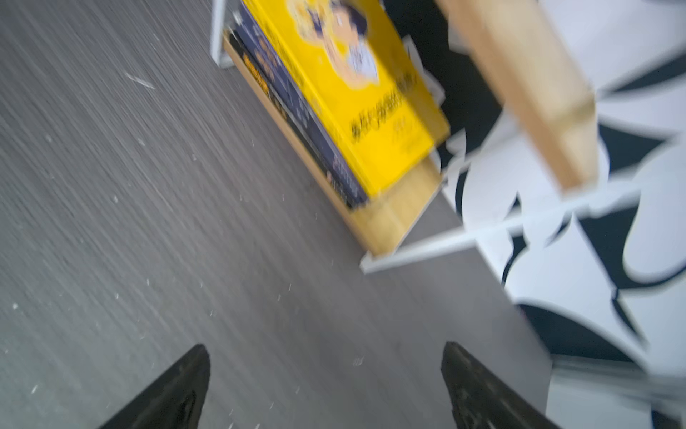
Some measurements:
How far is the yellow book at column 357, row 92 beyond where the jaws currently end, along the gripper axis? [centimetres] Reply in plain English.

Ignoring sideways offset, the yellow book at column 357, row 92 is ahead of the fingertips along the gripper's pointing direction by 20.2cm.

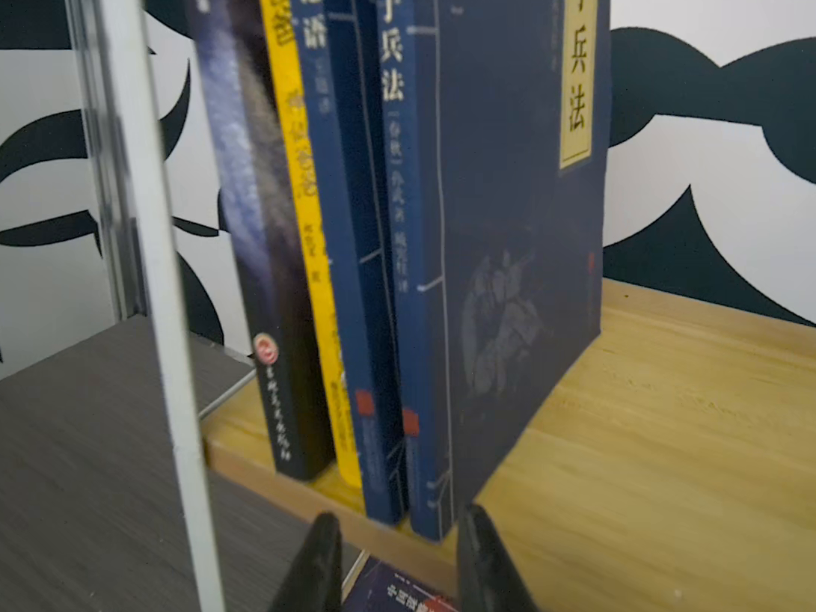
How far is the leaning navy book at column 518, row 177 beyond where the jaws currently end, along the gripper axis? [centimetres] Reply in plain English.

Ignoring sideways offset, the leaning navy book at column 518, row 177 is ahead of the fingertips along the gripper's pointing direction by 7.1cm.

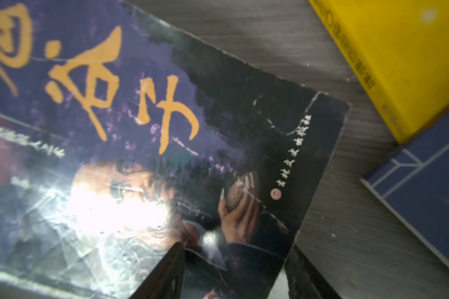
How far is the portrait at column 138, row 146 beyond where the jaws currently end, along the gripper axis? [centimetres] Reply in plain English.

Ignoring sideways offset, the portrait at column 138, row 146 is ahead of the fingertips along the gripper's pointing direction by 1.7cm.

